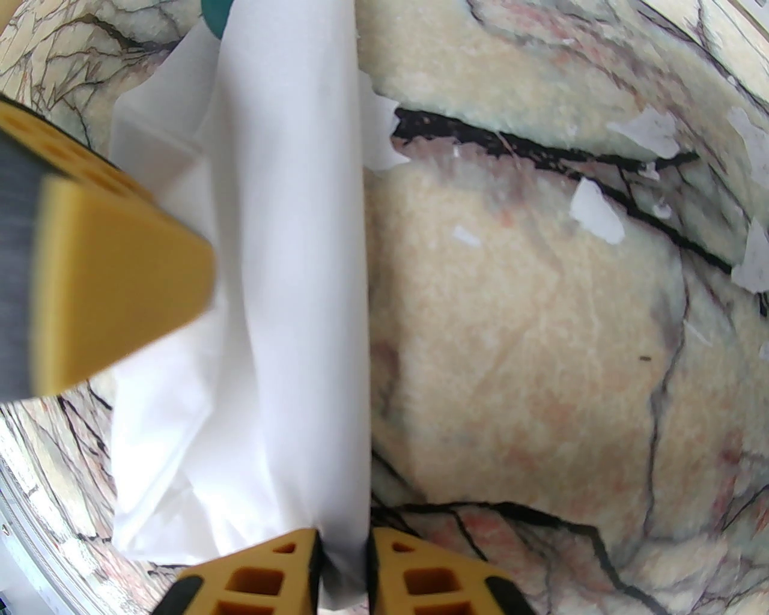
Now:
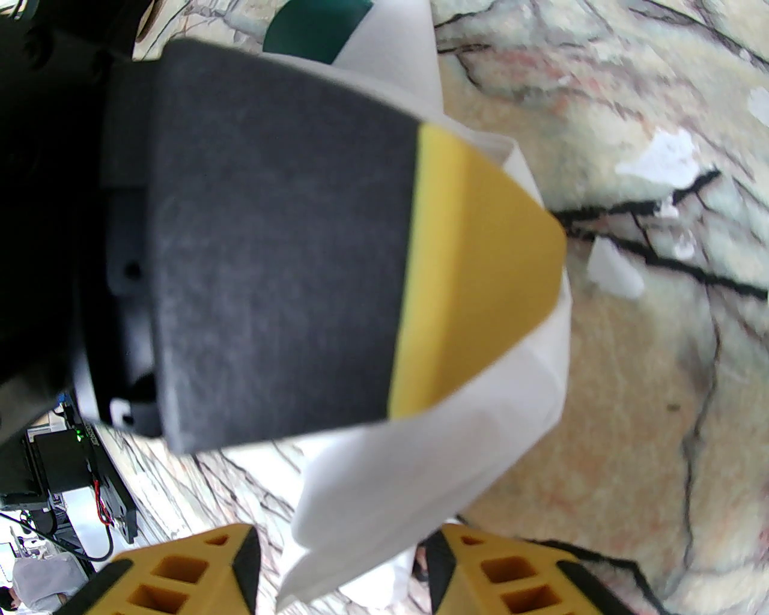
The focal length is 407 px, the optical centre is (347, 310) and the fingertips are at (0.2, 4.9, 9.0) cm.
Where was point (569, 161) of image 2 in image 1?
[563, 106]
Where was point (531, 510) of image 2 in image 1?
[487, 465]
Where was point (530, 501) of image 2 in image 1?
[486, 455]
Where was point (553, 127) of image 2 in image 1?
[551, 74]
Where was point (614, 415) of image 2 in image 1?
[587, 360]
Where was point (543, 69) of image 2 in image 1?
[549, 27]
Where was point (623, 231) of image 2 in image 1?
[608, 179]
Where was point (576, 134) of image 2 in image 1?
[573, 86]
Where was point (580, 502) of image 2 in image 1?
[542, 458]
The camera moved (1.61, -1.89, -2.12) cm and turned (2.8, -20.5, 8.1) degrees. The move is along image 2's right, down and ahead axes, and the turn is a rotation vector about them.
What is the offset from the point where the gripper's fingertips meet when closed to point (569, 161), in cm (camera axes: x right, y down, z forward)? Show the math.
In image 1: (563, 106)
Lens distortion: too large to triangulate
Estimated depth ≈ 7.7 cm
Right of the camera ≈ 5.1 cm
Down from the camera ≈ -3.4 cm
From the fingertips = (right, down, depth) - fingertips = (5.1, -3.4, 7.7) - (0.2, 4.9, 9.0) = (4.9, -8.3, -1.3) cm
Would the fingertips close on that exact spot? no
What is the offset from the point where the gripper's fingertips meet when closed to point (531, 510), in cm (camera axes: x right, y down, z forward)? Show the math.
In image 1: (487, 465)
Lens distortion: too large to triangulate
Estimated depth ≈ 8.6 cm
Right of the camera ≈ 4.8 cm
Down from the camera ≈ 5.1 cm
From the fingertips = (right, down, depth) - fingertips = (4.8, 5.1, 8.6) - (0.2, 4.9, 9.0) = (4.6, 0.2, -0.4) cm
Would the fingertips close on that exact spot? maybe
